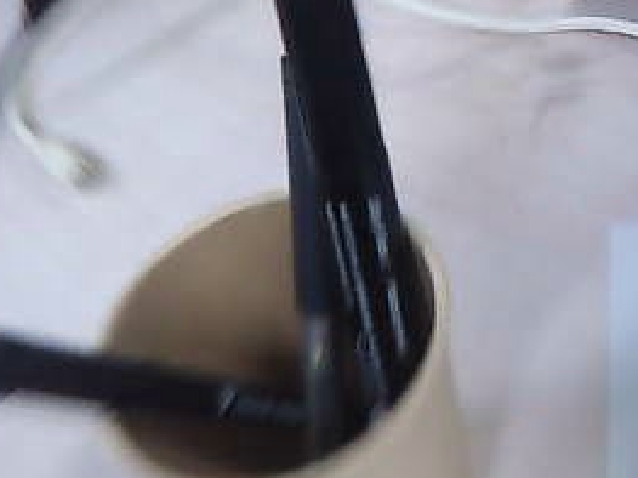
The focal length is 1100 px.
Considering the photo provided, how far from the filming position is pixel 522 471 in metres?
0.290

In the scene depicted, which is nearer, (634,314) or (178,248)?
(178,248)

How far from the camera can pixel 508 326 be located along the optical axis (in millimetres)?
321

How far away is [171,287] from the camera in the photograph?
0.827 feet

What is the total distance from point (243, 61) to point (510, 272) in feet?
0.520

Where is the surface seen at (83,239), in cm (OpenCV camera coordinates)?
(-8.3, 0.0, 39.8)

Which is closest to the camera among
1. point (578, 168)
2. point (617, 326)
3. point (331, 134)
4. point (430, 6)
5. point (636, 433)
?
point (331, 134)

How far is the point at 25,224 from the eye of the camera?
1.350 ft

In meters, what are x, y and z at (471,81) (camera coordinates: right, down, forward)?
(0.055, -0.057, 0.393)

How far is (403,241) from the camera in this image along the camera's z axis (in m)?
0.232

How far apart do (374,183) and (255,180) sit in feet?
0.554

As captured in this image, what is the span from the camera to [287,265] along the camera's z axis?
26.1cm

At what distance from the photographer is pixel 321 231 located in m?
0.238

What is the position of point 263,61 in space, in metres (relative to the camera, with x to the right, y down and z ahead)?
(-0.022, -0.069, 0.435)

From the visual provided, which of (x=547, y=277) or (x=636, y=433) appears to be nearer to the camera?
(x=636, y=433)

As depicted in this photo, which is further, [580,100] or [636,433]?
[580,100]

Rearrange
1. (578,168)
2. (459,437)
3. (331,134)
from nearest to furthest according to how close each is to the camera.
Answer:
(331,134) < (459,437) < (578,168)

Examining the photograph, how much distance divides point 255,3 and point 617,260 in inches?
8.14

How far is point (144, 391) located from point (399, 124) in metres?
0.192

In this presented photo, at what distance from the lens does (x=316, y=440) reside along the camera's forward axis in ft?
0.794

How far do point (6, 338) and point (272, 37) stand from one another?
264 millimetres

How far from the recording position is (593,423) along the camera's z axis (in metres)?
0.293

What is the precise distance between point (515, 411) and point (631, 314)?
0.045 meters
